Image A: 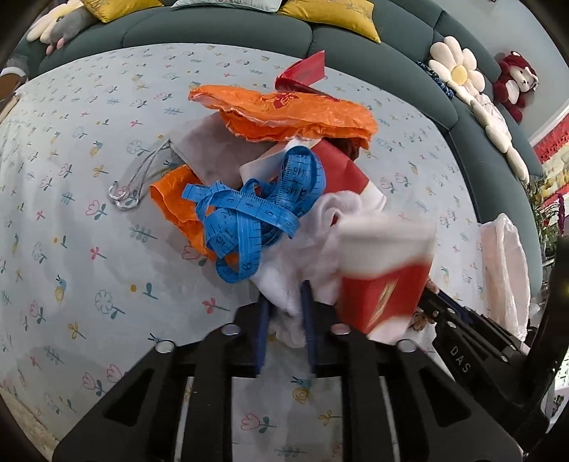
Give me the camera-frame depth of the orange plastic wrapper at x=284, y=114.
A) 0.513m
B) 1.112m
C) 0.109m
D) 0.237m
C
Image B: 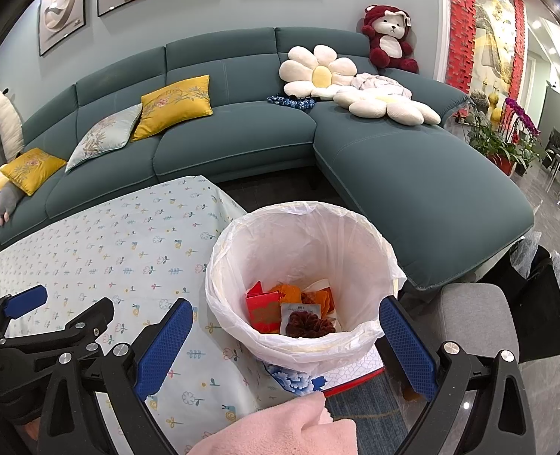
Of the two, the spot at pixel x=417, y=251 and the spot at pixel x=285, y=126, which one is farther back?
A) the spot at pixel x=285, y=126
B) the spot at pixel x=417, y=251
A
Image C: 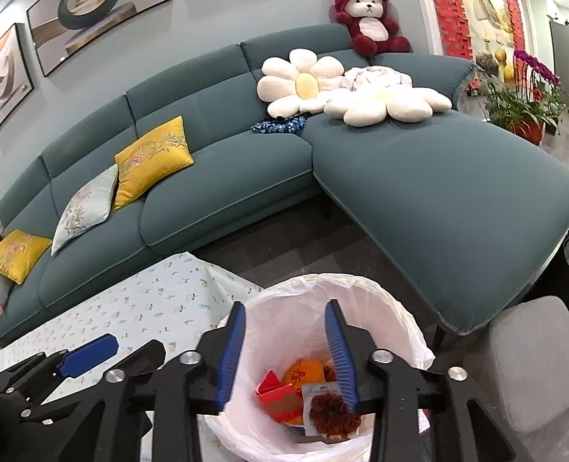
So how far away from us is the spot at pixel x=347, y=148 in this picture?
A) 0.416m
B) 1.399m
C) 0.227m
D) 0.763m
D
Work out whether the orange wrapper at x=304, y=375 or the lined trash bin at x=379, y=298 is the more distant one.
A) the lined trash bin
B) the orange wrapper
B
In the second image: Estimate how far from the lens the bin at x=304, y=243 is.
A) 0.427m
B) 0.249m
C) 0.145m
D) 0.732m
A
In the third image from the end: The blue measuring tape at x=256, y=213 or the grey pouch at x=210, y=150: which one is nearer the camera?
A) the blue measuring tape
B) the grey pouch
A
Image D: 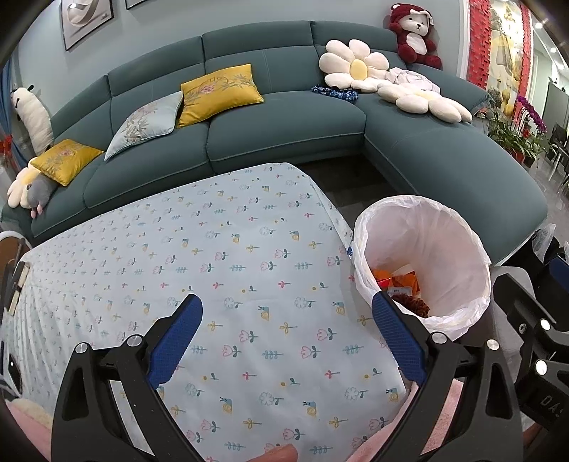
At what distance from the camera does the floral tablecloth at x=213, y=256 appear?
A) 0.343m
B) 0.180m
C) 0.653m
A
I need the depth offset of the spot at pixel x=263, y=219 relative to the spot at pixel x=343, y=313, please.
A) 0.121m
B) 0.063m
A
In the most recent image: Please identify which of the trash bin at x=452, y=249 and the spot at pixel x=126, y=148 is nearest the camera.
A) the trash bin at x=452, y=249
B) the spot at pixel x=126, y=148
A
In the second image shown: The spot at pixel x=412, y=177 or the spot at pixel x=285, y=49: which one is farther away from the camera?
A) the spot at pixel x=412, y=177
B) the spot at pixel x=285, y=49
B
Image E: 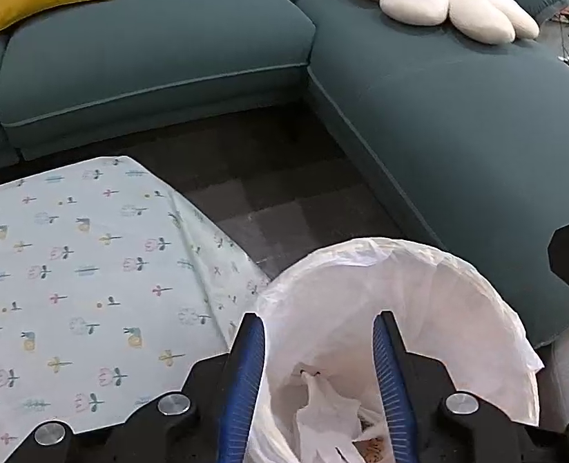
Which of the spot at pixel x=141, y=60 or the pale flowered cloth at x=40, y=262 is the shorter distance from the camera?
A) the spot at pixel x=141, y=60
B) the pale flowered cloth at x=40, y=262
B
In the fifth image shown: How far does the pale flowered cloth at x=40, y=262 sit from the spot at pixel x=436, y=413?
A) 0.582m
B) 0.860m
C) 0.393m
C
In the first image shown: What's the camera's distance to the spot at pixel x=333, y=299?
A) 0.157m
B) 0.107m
B
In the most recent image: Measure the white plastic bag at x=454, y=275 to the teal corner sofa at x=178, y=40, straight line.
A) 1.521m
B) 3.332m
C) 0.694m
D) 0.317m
C
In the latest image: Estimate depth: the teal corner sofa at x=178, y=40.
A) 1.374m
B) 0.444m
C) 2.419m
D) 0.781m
D
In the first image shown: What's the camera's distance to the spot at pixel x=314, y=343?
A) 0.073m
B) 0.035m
A
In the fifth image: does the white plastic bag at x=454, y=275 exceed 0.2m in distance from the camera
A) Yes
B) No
A
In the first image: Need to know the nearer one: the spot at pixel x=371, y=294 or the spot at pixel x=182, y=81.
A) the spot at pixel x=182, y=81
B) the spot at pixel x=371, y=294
B
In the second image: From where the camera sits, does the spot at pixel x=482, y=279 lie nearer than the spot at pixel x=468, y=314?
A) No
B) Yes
A
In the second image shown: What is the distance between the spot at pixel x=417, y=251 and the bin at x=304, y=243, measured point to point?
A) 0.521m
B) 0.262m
B
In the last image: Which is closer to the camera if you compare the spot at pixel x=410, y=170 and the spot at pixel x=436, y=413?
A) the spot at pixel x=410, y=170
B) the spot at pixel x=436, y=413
B
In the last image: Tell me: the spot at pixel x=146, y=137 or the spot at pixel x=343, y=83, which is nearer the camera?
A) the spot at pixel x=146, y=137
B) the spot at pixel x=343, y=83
B
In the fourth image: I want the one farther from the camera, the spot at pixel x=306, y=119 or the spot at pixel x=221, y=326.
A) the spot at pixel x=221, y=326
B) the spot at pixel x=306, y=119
B
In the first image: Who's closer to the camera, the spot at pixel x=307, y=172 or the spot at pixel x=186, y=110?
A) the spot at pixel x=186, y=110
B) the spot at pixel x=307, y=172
B
